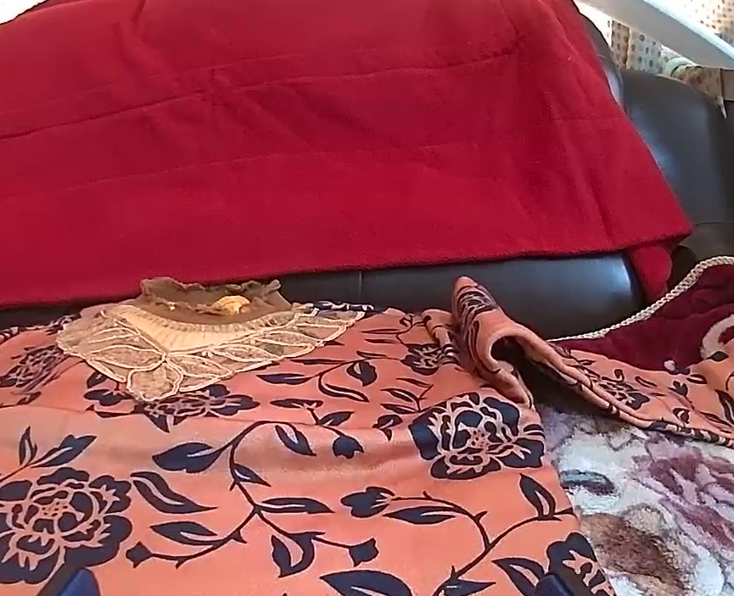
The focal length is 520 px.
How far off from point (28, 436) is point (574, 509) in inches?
11.27

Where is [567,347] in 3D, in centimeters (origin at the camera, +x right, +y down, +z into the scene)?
(20.8, 4.3, 51.4)

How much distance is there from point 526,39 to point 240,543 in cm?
65.7

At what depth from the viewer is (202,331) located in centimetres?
42.2

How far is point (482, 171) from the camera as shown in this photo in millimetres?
572

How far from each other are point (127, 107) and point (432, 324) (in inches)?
18.23

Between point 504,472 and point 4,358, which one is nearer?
point 504,472

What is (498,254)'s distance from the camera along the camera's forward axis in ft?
1.771

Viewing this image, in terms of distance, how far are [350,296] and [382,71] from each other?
29.4 centimetres

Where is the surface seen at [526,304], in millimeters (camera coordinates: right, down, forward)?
(170, 2, 541)

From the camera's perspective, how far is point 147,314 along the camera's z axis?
16.85 inches

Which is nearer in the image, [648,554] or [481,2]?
[648,554]

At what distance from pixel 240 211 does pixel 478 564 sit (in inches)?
17.71

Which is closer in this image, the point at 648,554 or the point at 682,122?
the point at 648,554

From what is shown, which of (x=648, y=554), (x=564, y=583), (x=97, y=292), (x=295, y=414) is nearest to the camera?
(x=564, y=583)

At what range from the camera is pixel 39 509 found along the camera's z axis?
0.185 m

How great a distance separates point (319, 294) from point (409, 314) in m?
0.094

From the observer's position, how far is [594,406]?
0.342 m

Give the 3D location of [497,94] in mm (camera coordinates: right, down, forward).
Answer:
(162, -256, 598)

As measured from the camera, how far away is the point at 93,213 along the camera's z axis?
0.543 metres

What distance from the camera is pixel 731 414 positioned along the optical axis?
36.6 cm

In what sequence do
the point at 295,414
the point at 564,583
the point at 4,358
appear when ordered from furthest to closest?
1. the point at 4,358
2. the point at 295,414
3. the point at 564,583

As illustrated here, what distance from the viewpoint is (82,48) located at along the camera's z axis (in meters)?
0.613
